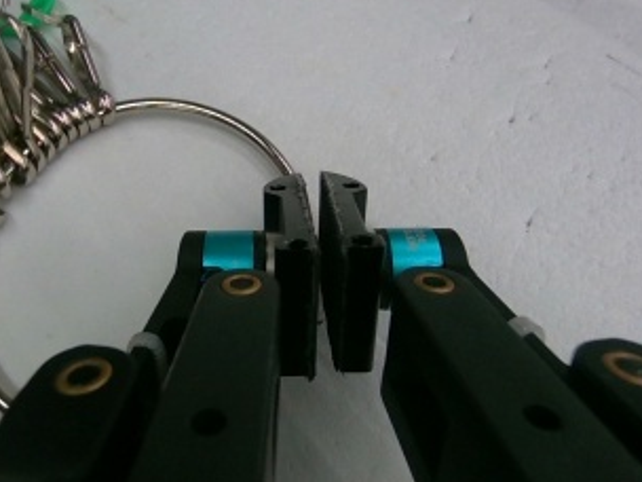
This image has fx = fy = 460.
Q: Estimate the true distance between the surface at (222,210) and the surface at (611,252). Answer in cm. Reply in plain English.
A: Roughly 9.6 cm.
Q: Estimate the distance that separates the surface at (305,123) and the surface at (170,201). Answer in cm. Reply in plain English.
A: About 4.4 cm.
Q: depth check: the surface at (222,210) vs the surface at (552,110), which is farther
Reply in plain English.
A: I'd go with the surface at (552,110).
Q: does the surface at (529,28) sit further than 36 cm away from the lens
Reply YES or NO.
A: NO
